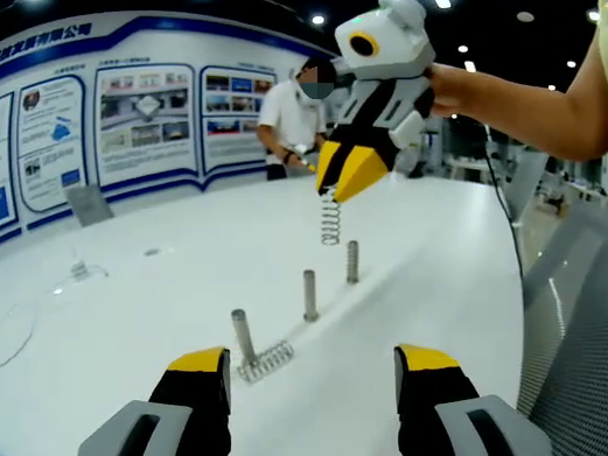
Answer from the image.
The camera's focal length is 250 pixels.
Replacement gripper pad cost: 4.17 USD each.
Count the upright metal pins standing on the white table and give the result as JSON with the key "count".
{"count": 3}

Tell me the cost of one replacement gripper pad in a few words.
4.17 USD each

Depth of the point at (293, 348) from the viewer (cm)? Tell me briefly.
Estimated at 21.5 centimetres.

how far apart the bare pin located at (240, 336) and the loose spring located at (267, 358)
Give it in cm. Answer in a sentence.
That's roughly 4.2 centimetres.

What's the camera depth reading for the loose spring located at (267, 358) (cm)? Tell me briefly.
20.1 centimetres from the camera.

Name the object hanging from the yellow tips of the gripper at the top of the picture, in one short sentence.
It is a metal coil spring.

What's the camera's distance to the bare pin located at (240, 336) (cm)? Tell me briefly.
Maybe 18.0 centimetres.

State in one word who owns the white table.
Unknown

